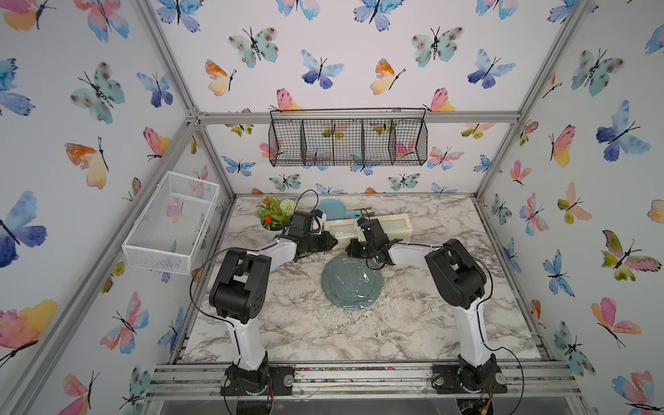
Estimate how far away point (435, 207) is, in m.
1.19
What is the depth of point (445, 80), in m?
0.88
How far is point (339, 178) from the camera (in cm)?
121.8
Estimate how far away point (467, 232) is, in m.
1.10
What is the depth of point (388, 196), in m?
1.24
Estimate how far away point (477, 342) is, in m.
0.62
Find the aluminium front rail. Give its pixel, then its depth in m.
(161, 380), 0.765 m
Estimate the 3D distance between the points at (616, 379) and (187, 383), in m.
1.13
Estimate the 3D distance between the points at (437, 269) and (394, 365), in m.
0.40
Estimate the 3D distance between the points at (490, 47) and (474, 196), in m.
0.64
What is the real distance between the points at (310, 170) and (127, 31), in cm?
69.5
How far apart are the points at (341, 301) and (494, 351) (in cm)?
45.4
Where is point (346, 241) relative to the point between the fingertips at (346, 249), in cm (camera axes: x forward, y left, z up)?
-3.8, -0.2, 3.7
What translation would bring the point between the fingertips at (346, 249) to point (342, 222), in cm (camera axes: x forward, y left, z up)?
1.0, 1.5, 10.5
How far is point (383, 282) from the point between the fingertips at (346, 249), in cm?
18.7
